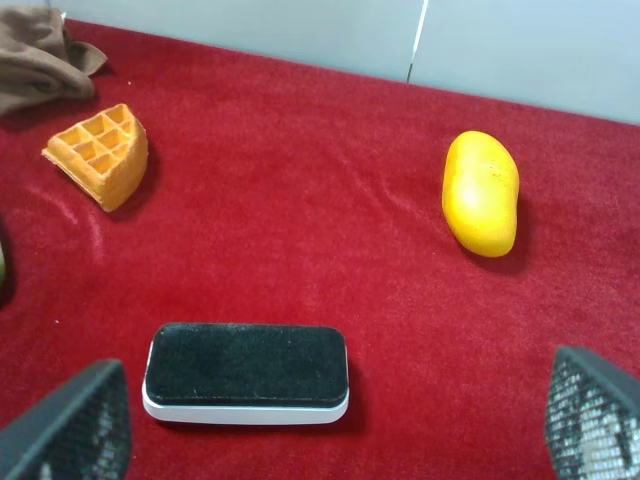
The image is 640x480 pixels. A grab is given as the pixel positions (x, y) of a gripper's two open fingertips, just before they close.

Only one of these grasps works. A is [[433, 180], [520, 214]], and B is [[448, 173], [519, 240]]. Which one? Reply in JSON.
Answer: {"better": "A", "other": "finger_hits_object"}

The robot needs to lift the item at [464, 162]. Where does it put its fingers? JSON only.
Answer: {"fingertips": [[429, 188], [527, 208]]}

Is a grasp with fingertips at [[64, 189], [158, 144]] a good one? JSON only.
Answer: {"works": true}

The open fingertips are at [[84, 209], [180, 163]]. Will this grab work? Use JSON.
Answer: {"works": false, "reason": "slips"}

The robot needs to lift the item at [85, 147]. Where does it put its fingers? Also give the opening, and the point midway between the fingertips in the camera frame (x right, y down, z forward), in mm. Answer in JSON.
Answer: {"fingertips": [[45, 174], [156, 157]], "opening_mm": 90, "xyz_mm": [-186, -63, 519]}

